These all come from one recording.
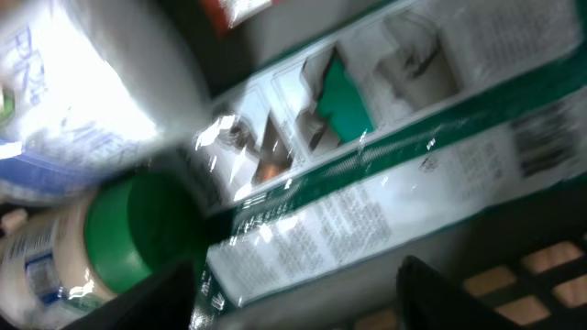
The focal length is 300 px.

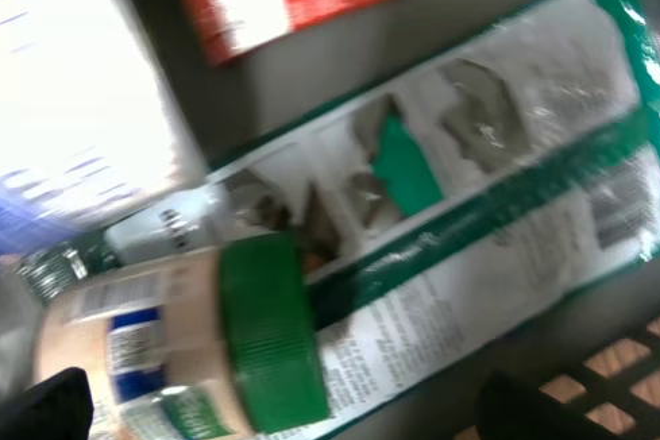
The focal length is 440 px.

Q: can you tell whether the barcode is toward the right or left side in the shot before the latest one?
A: right
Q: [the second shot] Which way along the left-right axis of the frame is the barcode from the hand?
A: left
